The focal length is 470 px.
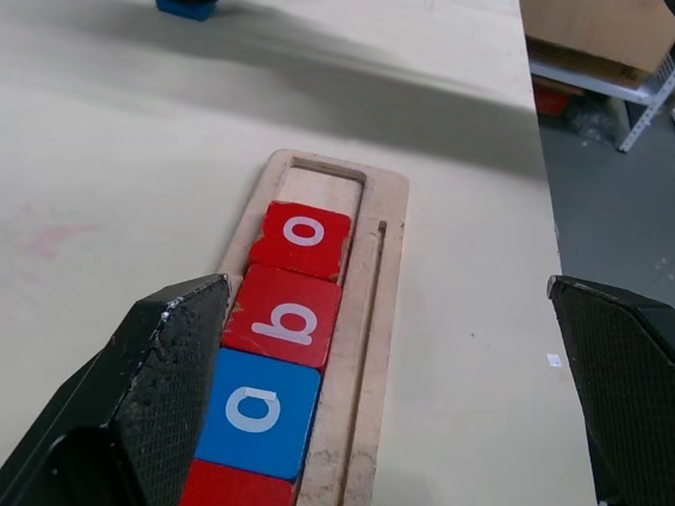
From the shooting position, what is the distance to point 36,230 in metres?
0.166

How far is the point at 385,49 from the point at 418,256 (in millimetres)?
173

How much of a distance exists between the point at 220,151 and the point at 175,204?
0.037m

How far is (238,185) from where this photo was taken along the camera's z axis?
7.69 inches

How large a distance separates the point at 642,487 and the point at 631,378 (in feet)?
0.054

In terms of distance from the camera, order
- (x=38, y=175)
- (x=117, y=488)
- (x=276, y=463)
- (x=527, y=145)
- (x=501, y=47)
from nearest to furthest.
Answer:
(x=117, y=488) < (x=276, y=463) < (x=38, y=175) < (x=527, y=145) < (x=501, y=47)

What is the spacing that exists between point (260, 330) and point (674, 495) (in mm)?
97

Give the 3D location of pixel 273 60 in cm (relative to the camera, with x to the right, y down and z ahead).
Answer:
(-3.6, -10.9, 26.6)

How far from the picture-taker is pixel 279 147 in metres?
0.215

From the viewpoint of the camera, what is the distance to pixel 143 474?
64mm

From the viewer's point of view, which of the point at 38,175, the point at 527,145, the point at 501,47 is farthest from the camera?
the point at 501,47

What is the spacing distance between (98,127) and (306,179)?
0.312ft

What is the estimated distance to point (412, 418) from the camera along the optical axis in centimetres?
13.9

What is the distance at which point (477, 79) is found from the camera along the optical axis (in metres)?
0.294

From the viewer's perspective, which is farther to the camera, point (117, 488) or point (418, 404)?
point (418, 404)

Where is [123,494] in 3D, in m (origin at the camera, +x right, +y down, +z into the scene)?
(-0.029, 0.033, 0.063)

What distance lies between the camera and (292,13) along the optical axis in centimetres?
30.9

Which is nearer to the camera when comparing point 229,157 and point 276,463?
point 276,463

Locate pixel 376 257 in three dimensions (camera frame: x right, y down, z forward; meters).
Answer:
(0.014, 0.002, 0.168)

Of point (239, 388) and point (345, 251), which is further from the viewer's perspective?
point (345, 251)

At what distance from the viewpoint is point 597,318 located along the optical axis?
0.275 feet

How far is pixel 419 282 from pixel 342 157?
0.245 ft

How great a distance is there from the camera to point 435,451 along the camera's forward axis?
0.435ft
